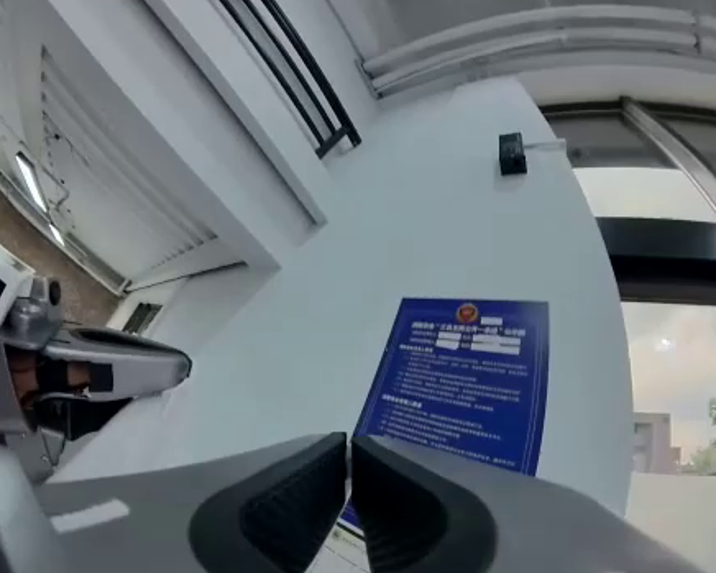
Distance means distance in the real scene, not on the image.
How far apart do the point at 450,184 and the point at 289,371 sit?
30.50 inches

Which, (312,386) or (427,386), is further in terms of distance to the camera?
(312,386)

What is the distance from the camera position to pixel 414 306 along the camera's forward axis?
53.2 cm

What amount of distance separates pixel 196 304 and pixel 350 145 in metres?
1.58

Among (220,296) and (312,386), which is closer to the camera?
(312,386)

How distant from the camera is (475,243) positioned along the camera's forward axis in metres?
0.57

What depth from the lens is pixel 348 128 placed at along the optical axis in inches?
67.20

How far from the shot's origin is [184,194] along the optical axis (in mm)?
845

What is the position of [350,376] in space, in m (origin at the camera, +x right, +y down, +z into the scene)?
(-0.015, 0.186, 0.491)

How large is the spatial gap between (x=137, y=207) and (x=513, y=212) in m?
2.46

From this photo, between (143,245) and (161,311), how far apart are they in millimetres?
1077

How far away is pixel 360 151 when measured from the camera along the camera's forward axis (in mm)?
1613

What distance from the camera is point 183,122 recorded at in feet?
2.22

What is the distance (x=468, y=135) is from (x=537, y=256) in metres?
0.86

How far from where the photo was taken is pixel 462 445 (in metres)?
0.31

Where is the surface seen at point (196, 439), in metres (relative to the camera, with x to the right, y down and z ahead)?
(-0.495, 0.452, 0.590)

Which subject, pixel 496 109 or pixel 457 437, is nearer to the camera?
pixel 457 437

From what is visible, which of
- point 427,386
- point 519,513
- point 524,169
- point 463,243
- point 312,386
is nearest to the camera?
point 519,513

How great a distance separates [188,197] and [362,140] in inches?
55.78

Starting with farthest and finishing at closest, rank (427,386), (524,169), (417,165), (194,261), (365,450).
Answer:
(194,261)
(417,165)
(524,169)
(427,386)
(365,450)

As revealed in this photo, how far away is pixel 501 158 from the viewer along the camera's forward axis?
26.13 inches

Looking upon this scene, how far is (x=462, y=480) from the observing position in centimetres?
5.9

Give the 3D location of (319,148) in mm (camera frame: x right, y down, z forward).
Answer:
(-238, -866, 1466)
